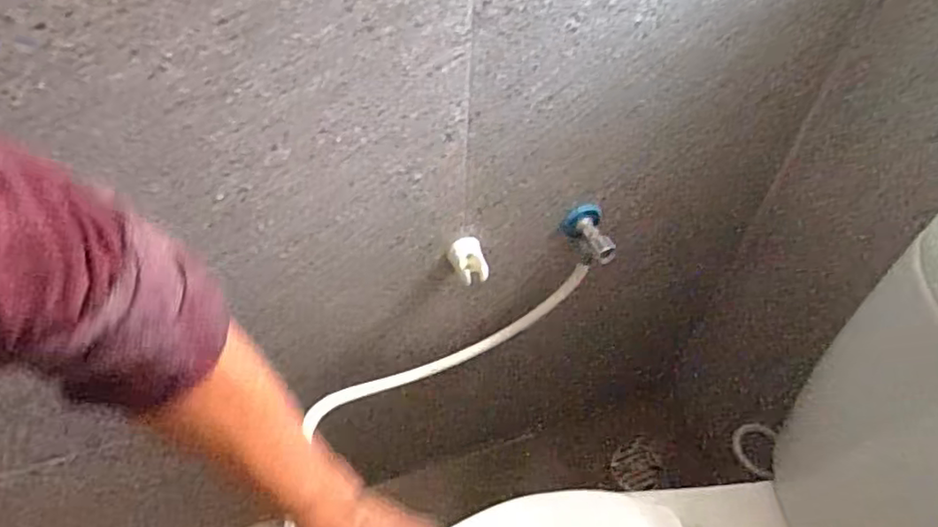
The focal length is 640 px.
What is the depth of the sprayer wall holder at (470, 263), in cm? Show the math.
Opposite edges: (465, 236), (482, 282)
Real span: about 5.0 cm
Span in pixels = sqrt((482 - 465)^2 + (282 - 236)^2) = 49 px
Distance from the camera = focal length * real span / span in pixels = 640 * 5.0 / 49 = 65.3 cm
